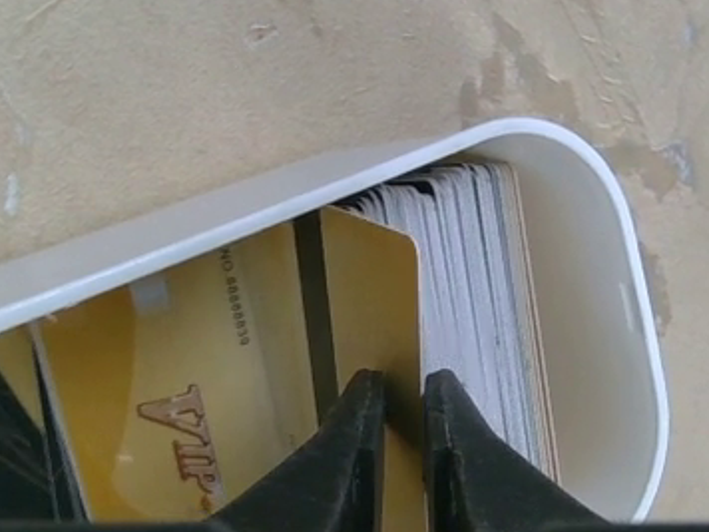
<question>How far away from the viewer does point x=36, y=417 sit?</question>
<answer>It's roughly 17.8 cm from the lens.</answer>
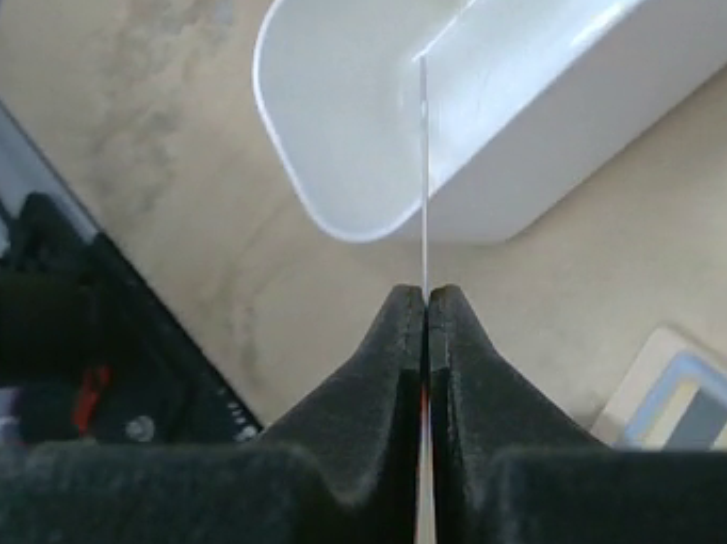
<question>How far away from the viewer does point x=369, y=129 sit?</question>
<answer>It's roughly 34.3 cm from the lens.</answer>
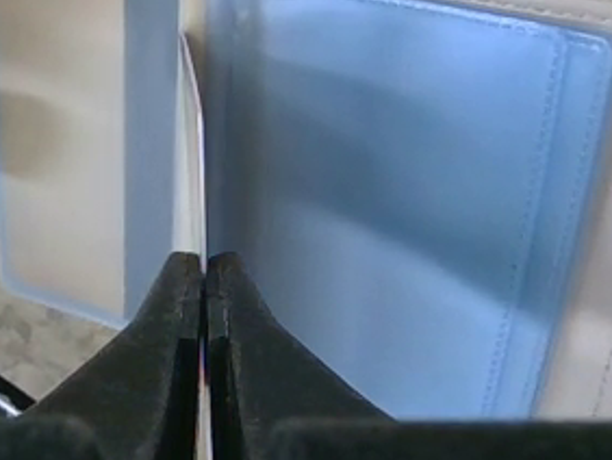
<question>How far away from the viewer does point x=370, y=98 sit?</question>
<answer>It's roughly 16.0 cm from the lens.</answer>
